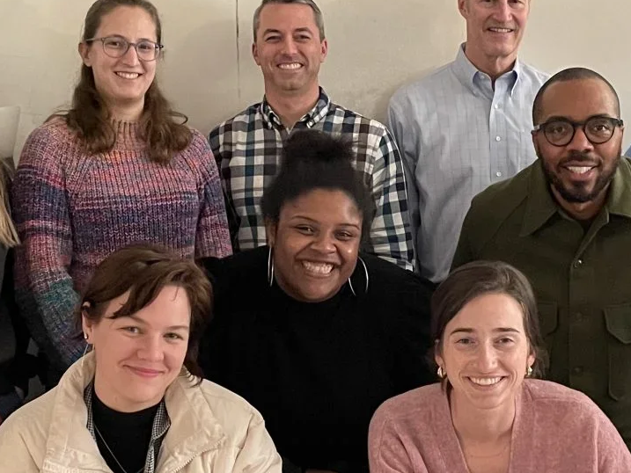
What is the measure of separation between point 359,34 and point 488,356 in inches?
74.3

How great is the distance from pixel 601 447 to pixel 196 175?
134cm

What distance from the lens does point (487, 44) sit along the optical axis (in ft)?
11.3

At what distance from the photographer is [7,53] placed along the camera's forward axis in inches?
144

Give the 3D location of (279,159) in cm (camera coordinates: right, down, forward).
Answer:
(-10, -21, 328)

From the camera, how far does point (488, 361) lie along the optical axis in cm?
206

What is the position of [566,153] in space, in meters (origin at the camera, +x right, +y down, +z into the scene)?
(0.54, -0.18, 2.55)

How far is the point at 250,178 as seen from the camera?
3291mm

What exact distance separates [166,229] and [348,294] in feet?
1.90

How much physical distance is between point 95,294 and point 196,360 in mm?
248

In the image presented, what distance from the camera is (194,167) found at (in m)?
3.03

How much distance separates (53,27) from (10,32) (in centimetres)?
13

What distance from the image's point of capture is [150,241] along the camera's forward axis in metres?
2.93

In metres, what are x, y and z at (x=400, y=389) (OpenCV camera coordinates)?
(0.19, 0.33, 2.58)

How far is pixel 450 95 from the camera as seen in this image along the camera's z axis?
3533 mm

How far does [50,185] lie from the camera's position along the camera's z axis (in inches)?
114

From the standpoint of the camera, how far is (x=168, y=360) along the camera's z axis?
211 cm
